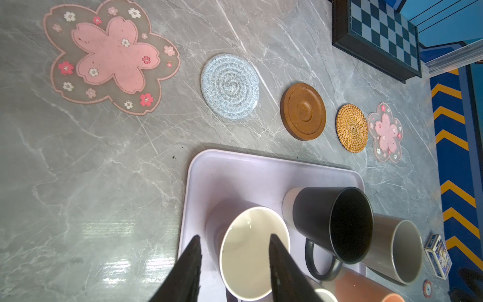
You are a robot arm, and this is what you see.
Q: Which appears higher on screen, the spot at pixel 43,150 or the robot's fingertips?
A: The spot at pixel 43,150
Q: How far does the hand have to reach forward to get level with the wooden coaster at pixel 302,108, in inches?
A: 10.9 in
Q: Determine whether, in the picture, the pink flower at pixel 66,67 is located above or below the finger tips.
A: Above
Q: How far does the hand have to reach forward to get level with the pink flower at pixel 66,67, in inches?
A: 6.5 in
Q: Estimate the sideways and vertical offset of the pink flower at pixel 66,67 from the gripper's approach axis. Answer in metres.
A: 0.202 m to the left, 0.078 m up
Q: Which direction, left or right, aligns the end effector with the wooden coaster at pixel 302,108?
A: Right
